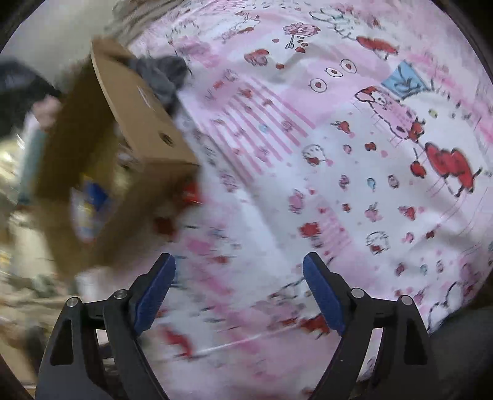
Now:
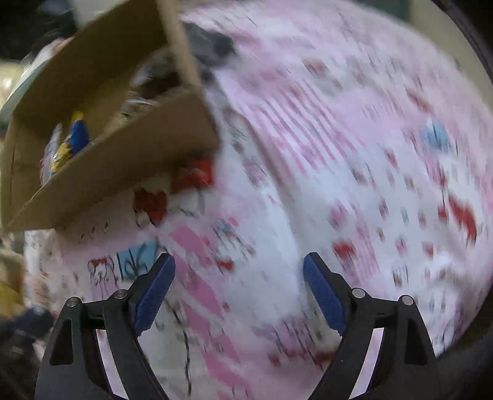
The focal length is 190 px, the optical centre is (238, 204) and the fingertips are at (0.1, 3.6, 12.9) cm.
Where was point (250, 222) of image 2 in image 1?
[233, 223]
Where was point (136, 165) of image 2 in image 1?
[143, 206]
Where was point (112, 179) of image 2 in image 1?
[131, 220]
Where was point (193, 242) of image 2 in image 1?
[199, 248]
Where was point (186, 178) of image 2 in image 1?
[182, 200]
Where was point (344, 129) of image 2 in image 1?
[294, 114]
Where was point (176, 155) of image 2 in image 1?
[170, 186]
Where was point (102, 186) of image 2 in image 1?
[125, 224]
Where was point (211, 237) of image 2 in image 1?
[210, 241]
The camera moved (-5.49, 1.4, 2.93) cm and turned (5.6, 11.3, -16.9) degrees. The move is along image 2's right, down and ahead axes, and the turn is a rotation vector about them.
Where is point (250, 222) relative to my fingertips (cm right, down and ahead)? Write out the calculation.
Match in image 1: (233, 223)
Lens distortion: small
Corrected for the turn = (233, 223) rotated by (-5.6, -11.3, 16.9) degrees = (187, 235)
Disparity in x = 187 − 250 = -63 px
Pixels from centre = 187 − 238 = -51 px
Depth = (focal length × move right − pixels from centre × move ahead) / disparity = (190 × (-5.49) − (-51) × 2.93) / (-63) = (-1043.1 − (-149.43)) / (-63) = -893.67 / (-63) = 14.2 cm
Right of the camera = (x − centre x) × depth / focal length = (250 − 238) × 14.2 / 190 = 0.9 cm
Down from the camera = (y − centre y) × depth / focal length = (222 − 204) × 14.2 / 190 = 1.3 cm
Offset = (right, down, depth) − fingertips = (0.9, 1.3, 14.2) − (0.1, 3.6, 12.9) = (0.8, -2.3, 1.3) cm
Is that point where the fingertips would close? no
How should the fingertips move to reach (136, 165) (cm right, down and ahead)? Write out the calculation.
Match in image 1: (143, 206)
Lens distortion: significant, but it mostly cancels in the depth
Corrected for the turn = (143, 206) rotated by (-5.6, -11.3, 16.9) degrees = (92, 189)
Disparity in x = 92 − 136 = -44 px
Pixels from centre = 92 − 238 = -146 px
Depth = (focal length × move right − pixels from centre × move ahead) / disparity = (190 × (-5.49) − (-146) × 2.93) / (-44) = (-1043.1 − (-427.78)) / (-44) = -615.32 / (-44) = 14.0 cm
Right of the camera ≈ -8.6 cm
Down from the camera ≈ -3.2 cm
Offset = (right, down, depth) − fingertips = (-8.6, -3.2, 14.0) − (0.1, 3.6, 12.9) = (-8.7, -6.8, 1.1) cm
Is that point where the fingertips would close? no
